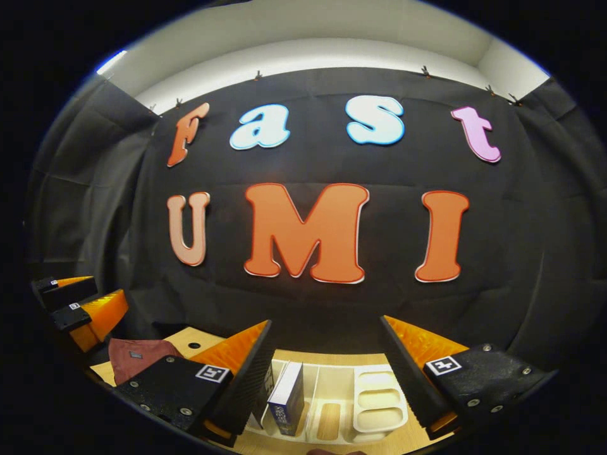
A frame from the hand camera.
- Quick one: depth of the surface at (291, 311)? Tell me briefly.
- The camera sees the surface at (291, 311) at a depth of 600 mm.
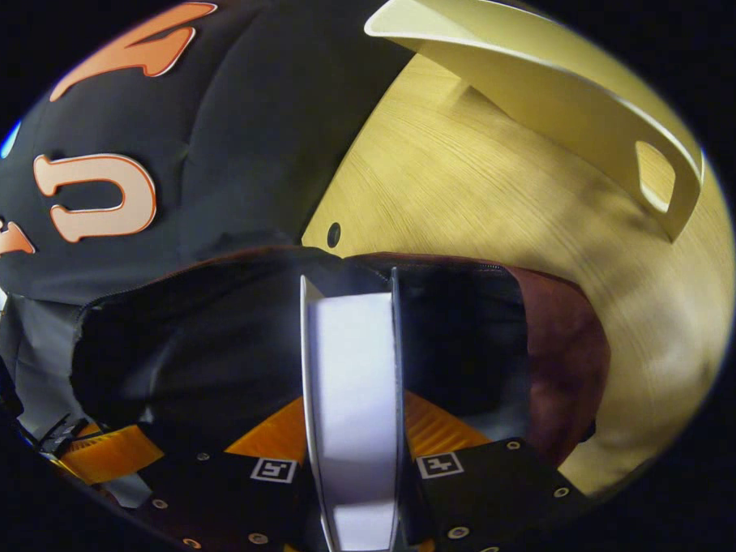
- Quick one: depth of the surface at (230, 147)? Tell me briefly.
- The camera sees the surface at (230, 147) at a depth of 360 mm.
